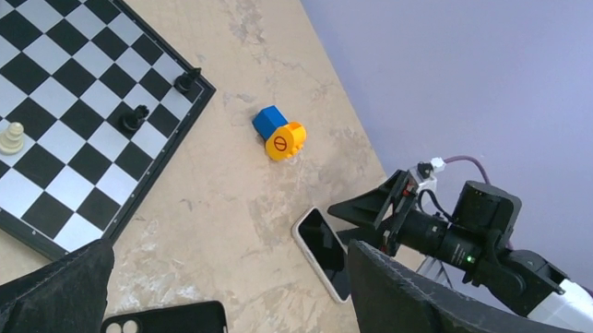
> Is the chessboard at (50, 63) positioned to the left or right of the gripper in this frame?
left
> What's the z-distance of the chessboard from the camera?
42.5 cm
